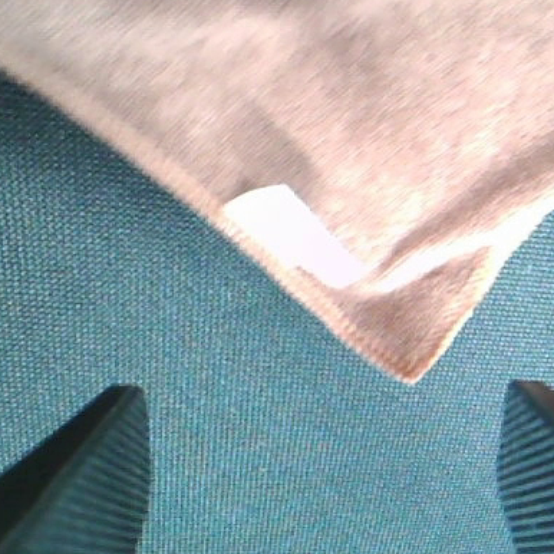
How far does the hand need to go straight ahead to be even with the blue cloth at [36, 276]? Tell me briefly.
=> 7.4 cm or so.
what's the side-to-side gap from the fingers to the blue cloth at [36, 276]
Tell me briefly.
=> 7.5 cm to the left, roughly.
